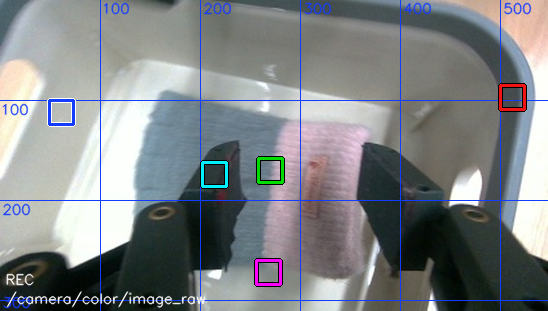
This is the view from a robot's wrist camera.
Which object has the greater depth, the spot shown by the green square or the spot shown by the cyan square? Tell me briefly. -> The spot shown by the green square, by depth.
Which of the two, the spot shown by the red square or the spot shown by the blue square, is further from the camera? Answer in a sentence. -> That's the spot shown by the blue square.
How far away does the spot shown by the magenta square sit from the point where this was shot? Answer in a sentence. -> It's 0.182 metres away.
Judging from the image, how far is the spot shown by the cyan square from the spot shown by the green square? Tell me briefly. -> approx 0.083 metres
